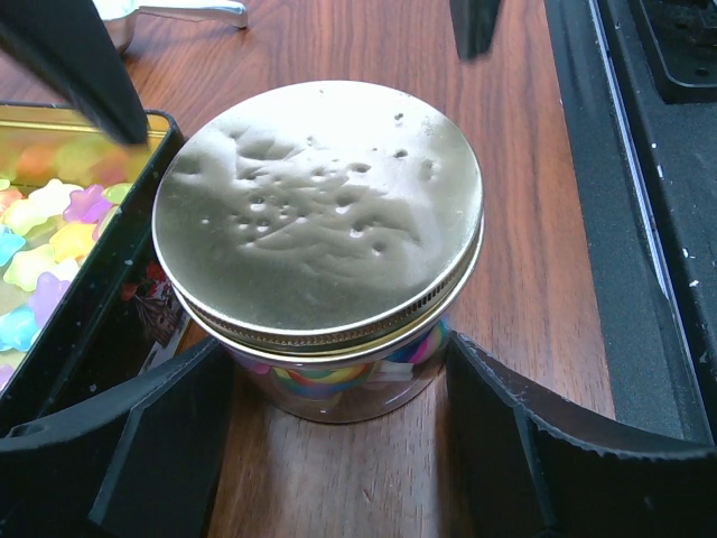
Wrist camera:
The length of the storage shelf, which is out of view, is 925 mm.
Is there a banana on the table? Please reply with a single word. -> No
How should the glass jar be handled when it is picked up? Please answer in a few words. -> Grip its sides gently but firmly.
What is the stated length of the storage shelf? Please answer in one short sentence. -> The storage shelf is 925 mm long.
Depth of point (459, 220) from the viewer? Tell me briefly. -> The z-distance from the camera to point (459, 220) is 3.9 inches.
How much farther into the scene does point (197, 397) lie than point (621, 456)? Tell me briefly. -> The extra depth of point (197, 397) over point (621, 456) is 2.4 inches.
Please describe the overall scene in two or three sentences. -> A glass jar with a dented metal lid stands on a wooden-looking surface between the dark fingers of a gripper. To the left is a dark container with a gold-coloured interior that holds colourful translucent pieces, some shaped like flowers. Part of a shiny metal object is visible at the upper left, and a black structure runs along the right side.
